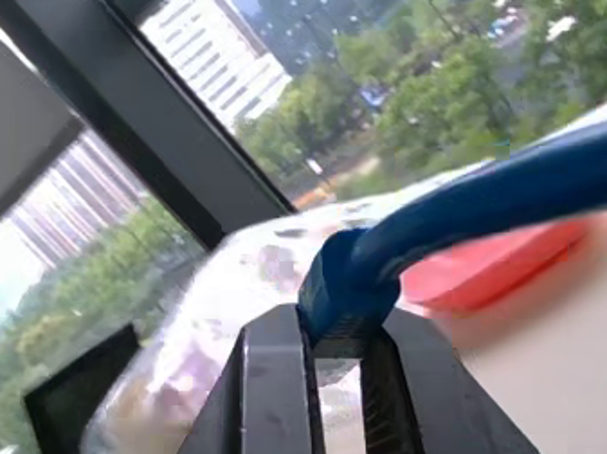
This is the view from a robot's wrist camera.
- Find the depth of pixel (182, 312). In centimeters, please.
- 67.3 centimeters
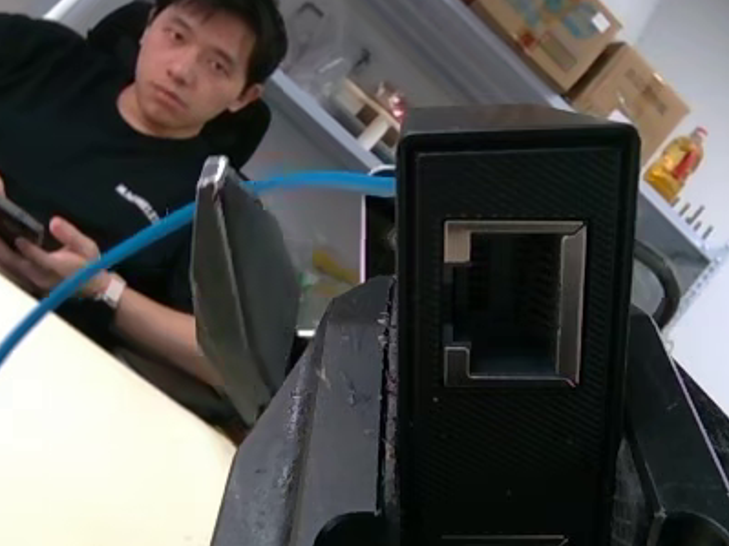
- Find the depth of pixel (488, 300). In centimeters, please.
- 6.6 centimeters
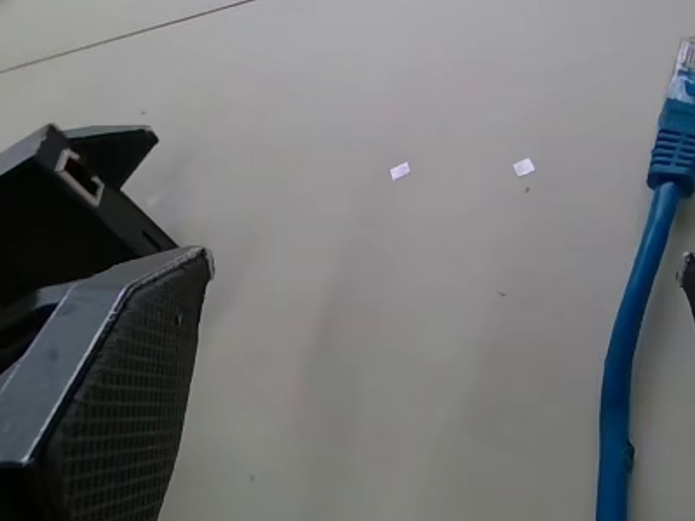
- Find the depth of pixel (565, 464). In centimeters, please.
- 13.0 centimeters
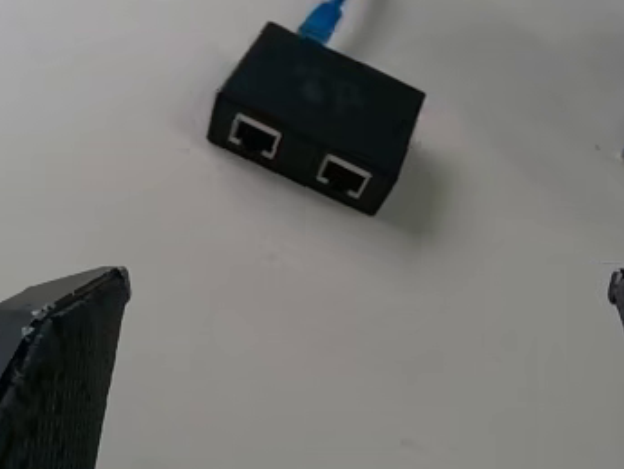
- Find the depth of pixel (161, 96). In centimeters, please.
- 20.7 centimeters
